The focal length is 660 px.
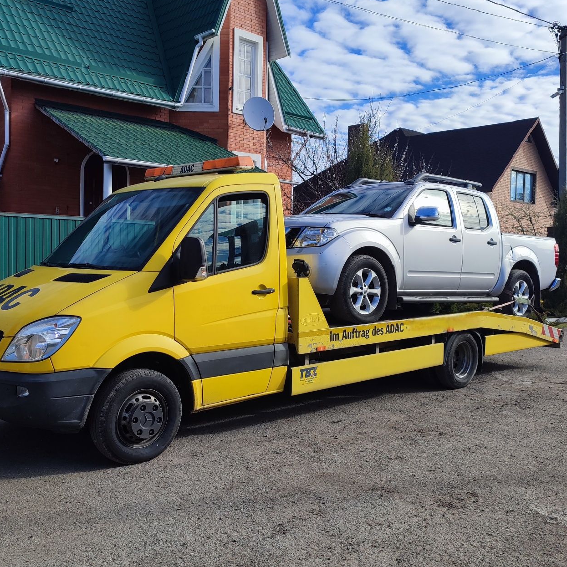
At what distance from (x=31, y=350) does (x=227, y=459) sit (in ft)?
5.85

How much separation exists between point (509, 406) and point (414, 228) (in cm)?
225

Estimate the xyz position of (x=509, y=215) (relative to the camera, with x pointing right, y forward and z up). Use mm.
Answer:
(6991, 20486, 2111)

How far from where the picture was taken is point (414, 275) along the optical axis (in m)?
7.63

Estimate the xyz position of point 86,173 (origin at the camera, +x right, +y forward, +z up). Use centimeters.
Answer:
(-462, 1547, 258)

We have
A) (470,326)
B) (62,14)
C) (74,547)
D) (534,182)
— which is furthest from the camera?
(534,182)

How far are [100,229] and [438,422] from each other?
3.81m

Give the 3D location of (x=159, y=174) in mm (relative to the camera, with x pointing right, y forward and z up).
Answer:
(-1306, 6933, 1148)

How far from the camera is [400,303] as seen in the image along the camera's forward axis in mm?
8009

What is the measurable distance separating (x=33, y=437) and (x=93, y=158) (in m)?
10.7

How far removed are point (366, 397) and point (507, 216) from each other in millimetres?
21562

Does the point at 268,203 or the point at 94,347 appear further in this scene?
the point at 268,203

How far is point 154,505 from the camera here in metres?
4.45

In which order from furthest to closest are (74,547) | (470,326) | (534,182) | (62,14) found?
(534,182) > (62,14) > (470,326) > (74,547)

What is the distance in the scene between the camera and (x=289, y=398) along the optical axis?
25.0 feet

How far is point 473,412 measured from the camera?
23.2 ft

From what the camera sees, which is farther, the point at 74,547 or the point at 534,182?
the point at 534,182

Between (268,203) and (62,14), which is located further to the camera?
(62,14)

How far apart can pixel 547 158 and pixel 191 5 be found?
894 inches

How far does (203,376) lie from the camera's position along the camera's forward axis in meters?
5.59

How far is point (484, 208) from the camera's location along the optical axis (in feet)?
28.9

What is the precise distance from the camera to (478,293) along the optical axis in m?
8.83

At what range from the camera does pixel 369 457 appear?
18.0 feet
